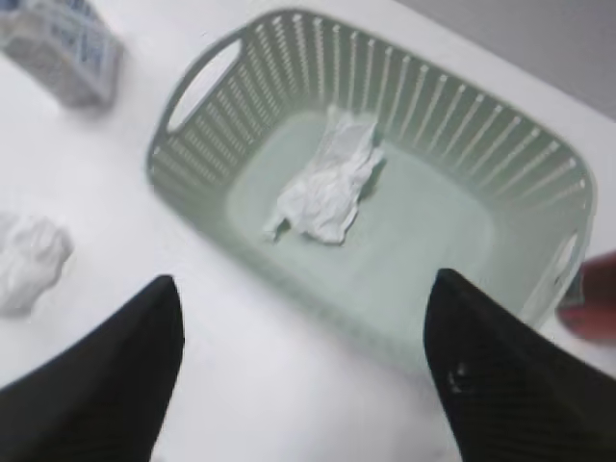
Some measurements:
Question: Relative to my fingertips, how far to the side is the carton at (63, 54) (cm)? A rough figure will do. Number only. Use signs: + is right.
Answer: -15

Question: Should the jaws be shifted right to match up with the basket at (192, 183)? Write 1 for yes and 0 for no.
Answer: 0

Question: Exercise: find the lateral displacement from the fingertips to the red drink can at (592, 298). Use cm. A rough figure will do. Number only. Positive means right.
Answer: +15

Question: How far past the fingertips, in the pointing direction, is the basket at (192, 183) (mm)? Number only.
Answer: 168

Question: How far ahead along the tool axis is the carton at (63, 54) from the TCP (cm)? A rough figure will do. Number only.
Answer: 21

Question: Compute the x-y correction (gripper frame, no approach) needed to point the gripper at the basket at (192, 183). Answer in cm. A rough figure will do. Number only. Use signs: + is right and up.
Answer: [-7, -3]

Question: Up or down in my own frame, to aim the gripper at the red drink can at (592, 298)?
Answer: down

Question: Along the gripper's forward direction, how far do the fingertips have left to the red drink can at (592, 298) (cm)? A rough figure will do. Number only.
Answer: 10

